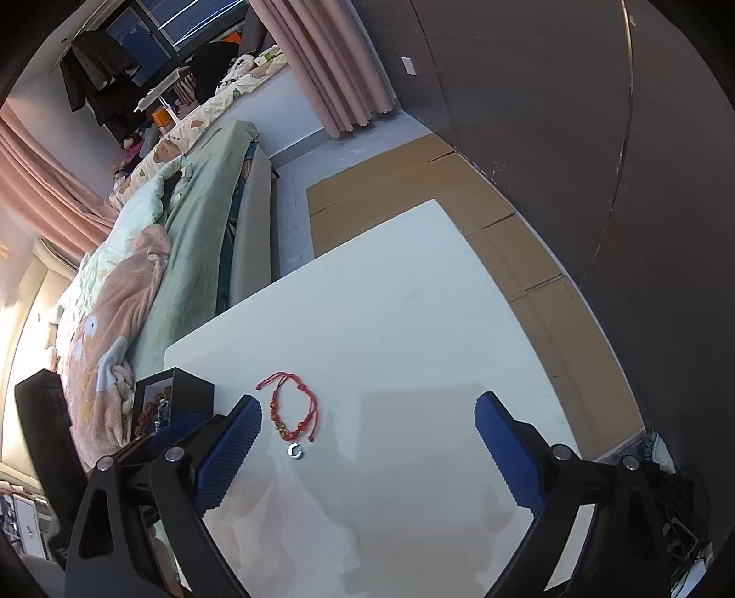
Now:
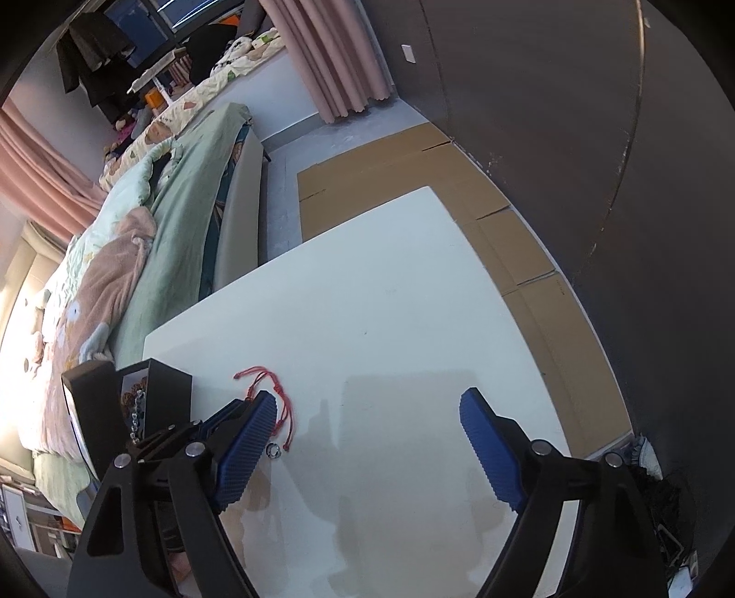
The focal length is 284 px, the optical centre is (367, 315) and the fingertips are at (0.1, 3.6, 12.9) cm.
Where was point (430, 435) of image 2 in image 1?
[446, 439]
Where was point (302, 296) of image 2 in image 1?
[319, 308]
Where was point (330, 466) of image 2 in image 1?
[348, 467]
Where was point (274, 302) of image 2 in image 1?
[293, 314]
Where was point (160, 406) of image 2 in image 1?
[184, 414]
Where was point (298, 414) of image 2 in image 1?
[319, 418]
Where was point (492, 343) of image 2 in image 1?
[499, 347]
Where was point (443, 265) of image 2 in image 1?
[450, 275]
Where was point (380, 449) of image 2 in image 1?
[396, 452]
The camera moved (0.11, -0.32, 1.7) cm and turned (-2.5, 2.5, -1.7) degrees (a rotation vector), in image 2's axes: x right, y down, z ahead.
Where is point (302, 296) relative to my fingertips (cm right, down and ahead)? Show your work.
Same point in image 1: (319, 308)
Lens distortion: small
Without the rotation = (319, 308) rotated by (2.5, -2.5, 1.7) degrees = (306, 294)
Disparity in x = 306 - 302 = 4 px, too small to triangulate
Depth: about 25.9 cm
Right of the camera = (x - centre x) * depth / focal length = (302 - 367) * 25.9 / 284 = -5.9 cm
Down from the camera = (y - centre y) * depth / focal length = (296 - 315) * 25.9 / 284 = -1.7 cm
From the fingertips = (right, down, depth) - fingertips = (-5.9, -1.7, 25.9) - (0.1, 3.6, 12.9) = (-6.0, -5.3, 13.0) cm
Between the fingers? no
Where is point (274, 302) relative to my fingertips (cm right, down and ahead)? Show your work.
Same point in image 1: (293, 314)
Lens distortion: small
Without the rotation = (293, 314) rotated by (2.5, -2.5, 1.7) degrees = (280, 299)
Disparity in x = 280 - 274 = 6 px, too small to triangulate
Depth: about 26.8 cm
Right of the camera: about -9.1 cm
Down from the camera: about -1.2 cm
From the fingertips = (right, down, depth) - fingertips = (-9.1, -1.2, 26.8) - (0.1, 3.6, 12.9) = (-9.2, -4.8, 13.9) cm
Between the fingers? no
